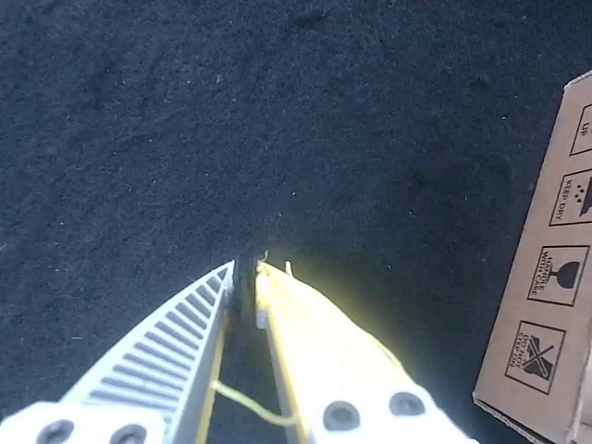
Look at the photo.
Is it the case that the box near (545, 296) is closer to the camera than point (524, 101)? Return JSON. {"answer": true}
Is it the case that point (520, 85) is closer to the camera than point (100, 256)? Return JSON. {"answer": false}
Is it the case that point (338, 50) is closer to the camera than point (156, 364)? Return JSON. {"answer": false}
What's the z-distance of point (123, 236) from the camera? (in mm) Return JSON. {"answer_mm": 157}
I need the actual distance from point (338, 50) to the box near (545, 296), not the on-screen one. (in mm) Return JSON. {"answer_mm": 124}
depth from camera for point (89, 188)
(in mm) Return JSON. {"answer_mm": 156}
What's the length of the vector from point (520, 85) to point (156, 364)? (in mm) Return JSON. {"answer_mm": 185}
